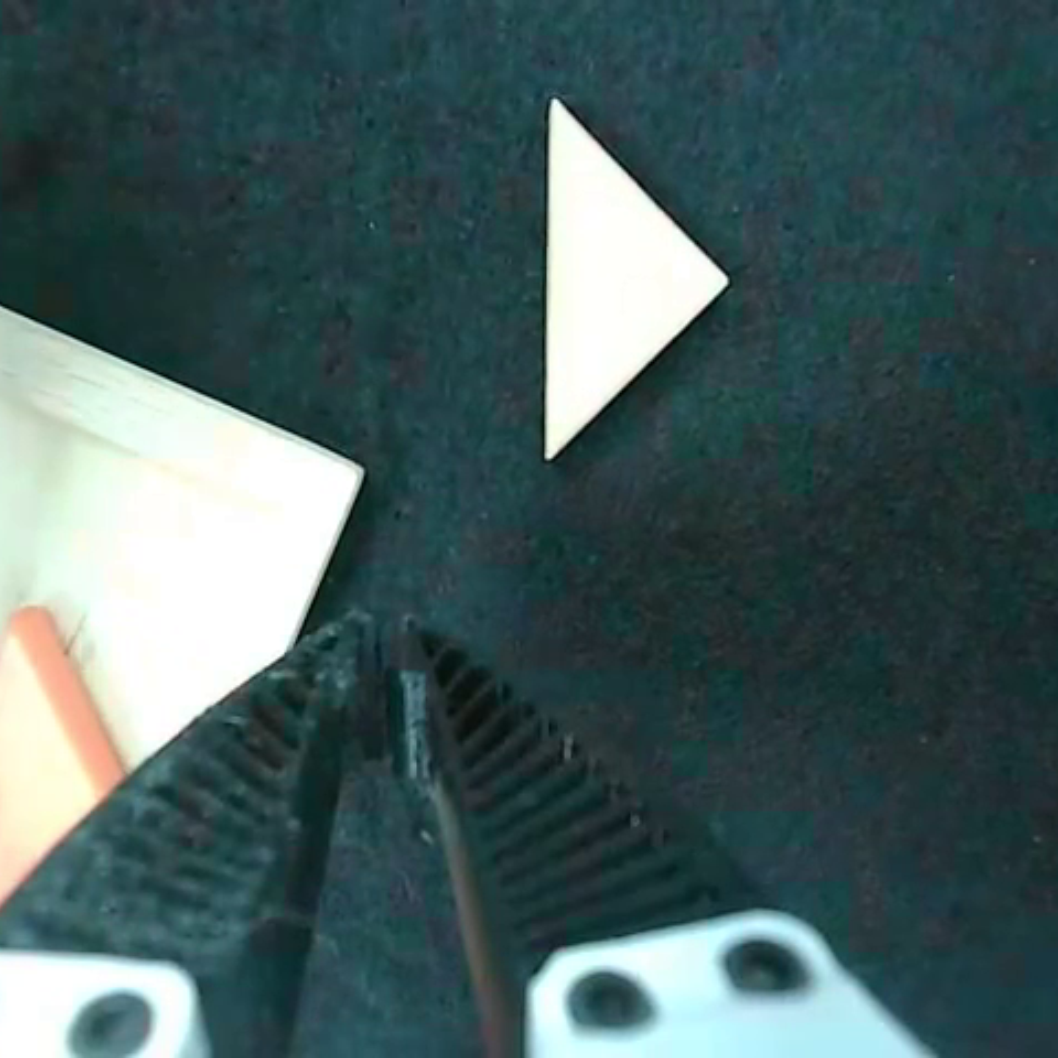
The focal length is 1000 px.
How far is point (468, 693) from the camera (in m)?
0.116
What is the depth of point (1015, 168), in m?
0.142
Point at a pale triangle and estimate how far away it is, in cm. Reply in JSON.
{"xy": [616, 276], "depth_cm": 13.7}
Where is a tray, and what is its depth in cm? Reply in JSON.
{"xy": [87, 397], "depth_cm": 14.6}
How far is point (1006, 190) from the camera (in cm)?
14.3
